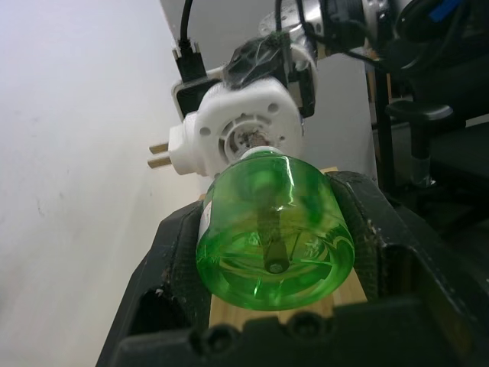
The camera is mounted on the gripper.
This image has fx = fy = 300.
Prompt: Depth of the green bottle at pixel 276,245 from the viewer? Tell me briefly.
Response: It's about 8.0cm away.

Prompt: open gripper how much for the green bottle at pixel 276,245? Tell me briefly.
Response: I'd say 4.1cm.

